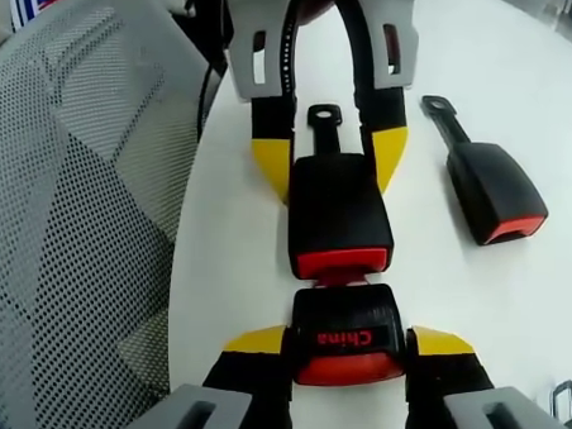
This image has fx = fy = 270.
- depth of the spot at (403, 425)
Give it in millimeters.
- 92 millimeters.
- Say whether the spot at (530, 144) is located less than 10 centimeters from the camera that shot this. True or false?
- False.
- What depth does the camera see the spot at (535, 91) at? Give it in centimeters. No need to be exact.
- 21 centimeters.
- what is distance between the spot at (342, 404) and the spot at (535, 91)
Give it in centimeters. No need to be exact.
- 41 centimeters.
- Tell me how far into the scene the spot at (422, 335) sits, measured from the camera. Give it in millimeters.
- 87 millimeters.
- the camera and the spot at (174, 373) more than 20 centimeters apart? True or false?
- False.
